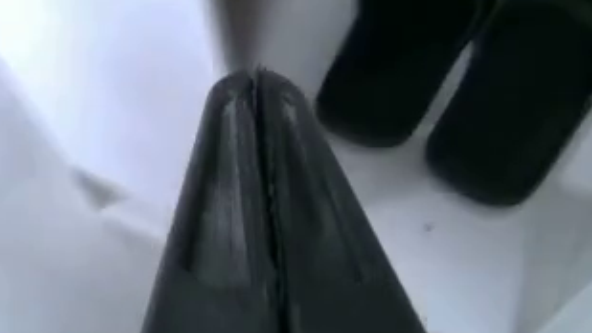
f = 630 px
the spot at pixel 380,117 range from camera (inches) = 16.1
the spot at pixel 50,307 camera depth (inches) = 27.9
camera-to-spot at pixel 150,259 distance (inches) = 28.9
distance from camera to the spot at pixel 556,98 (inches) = 14.4
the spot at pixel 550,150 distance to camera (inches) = 14.3
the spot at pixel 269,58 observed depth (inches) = 17.5
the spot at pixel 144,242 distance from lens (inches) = 29.5
